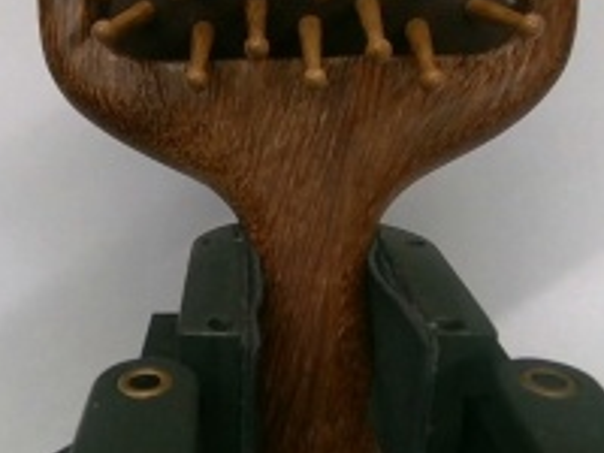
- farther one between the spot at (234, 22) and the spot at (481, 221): the spot at (481, 221)
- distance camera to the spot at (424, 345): 7 cm
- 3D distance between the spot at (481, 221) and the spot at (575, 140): 4 cm
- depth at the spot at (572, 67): 19 cm
